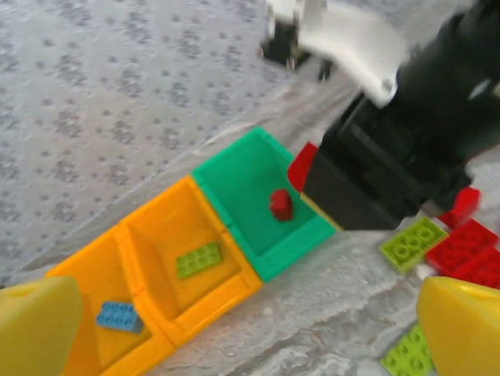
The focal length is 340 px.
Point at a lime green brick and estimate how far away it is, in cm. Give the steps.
Location: (405, 249)
Edges: (403, 230), (424, 254)
Span in pixels = sqrt((424 - 403)**2 + (254 - 230)**2) = 32 px
True span ~ 3.4 cm
Depth = focal length * true span / span in pixels = 340 * 3.4 / 32 = 36.1 cm
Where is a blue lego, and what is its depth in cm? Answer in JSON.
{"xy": [118, 315], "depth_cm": 44.1}
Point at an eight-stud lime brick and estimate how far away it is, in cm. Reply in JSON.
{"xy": [408, 359], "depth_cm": 31.0}
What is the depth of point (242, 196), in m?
0.52
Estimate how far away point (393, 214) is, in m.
0.17
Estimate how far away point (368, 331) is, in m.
0.34
